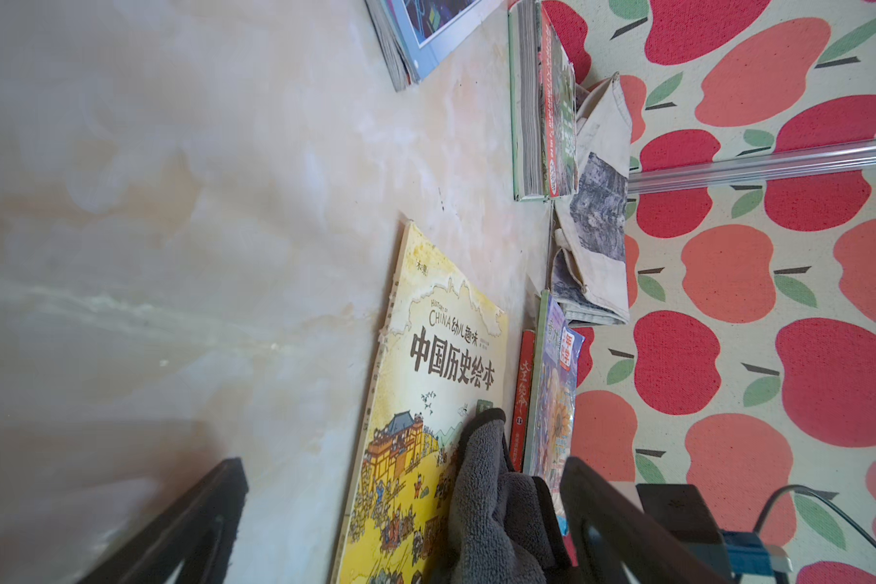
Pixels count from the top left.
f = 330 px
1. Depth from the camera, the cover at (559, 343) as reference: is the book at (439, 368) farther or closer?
Closer.
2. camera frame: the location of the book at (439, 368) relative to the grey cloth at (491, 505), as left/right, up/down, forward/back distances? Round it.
Left: 3 centimetres, up: 8 centimetres and forward: 0 centimetres.
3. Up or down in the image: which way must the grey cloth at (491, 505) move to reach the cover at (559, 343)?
Up.
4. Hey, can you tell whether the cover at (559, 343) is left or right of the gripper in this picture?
Right.
